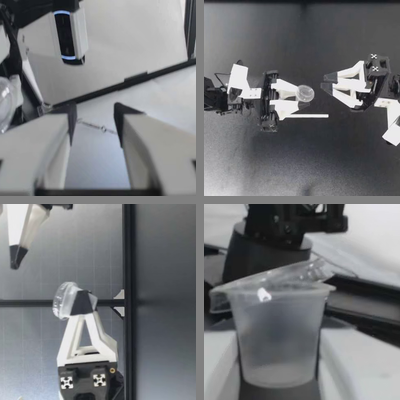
- What is the depth value of pixel x=397, y=224, in millimeters? No need to be exact.
- Approximately 835mm
- Which is the far one, pixel x=375, y=331 or pixel x=334, y=250?
- Pixel x=334, y=250
- please estimate depth for pixel x=390, y=258
[millimeters] No need to be exact.
- Approximately 863mm
